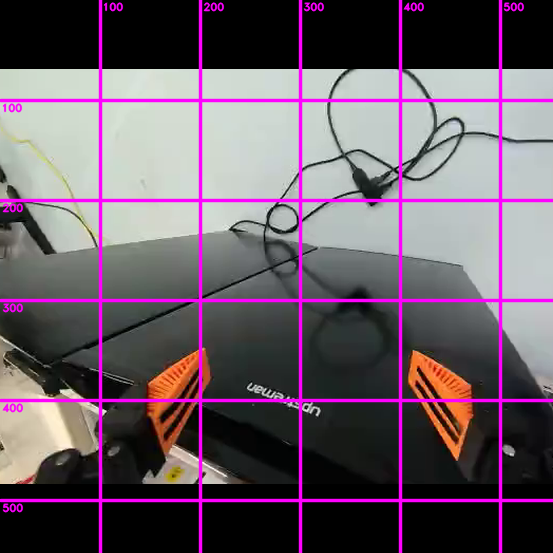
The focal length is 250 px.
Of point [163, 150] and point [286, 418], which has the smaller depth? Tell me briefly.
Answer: Going with point [286, 418].
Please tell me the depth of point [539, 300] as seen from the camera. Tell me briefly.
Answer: 637 millimeters or so.
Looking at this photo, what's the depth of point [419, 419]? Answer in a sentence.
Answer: The camera is 179 millimeters from point [419, 419].
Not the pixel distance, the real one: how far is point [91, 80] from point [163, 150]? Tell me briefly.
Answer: Looks like 507 millimeters.
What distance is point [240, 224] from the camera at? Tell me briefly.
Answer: Depth: 1101 millimeters.
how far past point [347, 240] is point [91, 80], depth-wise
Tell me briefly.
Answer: Roughly 412 millimeters.
